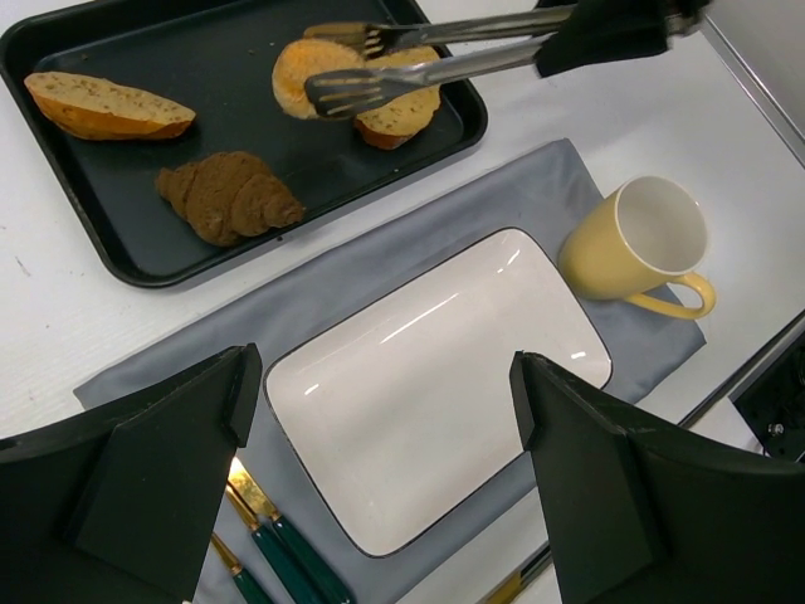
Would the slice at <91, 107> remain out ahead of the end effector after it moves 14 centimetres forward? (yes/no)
yes
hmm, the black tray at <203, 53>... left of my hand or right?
left
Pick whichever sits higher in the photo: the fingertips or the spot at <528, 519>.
the fingertips
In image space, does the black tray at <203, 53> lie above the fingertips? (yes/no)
yes
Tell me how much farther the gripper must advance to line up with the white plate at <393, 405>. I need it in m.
approx. 0.091 metres
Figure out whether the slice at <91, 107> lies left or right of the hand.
left
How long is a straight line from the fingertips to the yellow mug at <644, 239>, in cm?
approx. 34.0 centimetres
